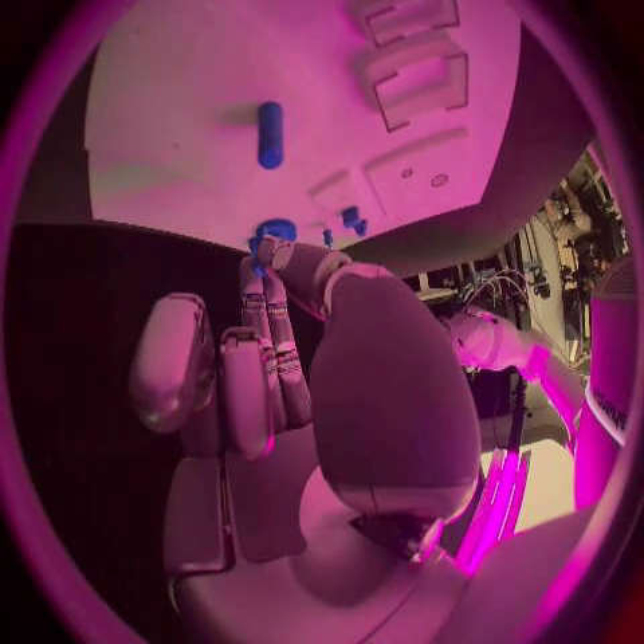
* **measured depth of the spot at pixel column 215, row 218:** 19 centimetres
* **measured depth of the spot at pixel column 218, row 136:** 10 centimetres
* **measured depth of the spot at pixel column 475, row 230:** 30 centimetres
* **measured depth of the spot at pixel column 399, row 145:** 13 centimetres
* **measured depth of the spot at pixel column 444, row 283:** 136 centimetres
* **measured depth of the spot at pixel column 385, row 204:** 22 centimetres
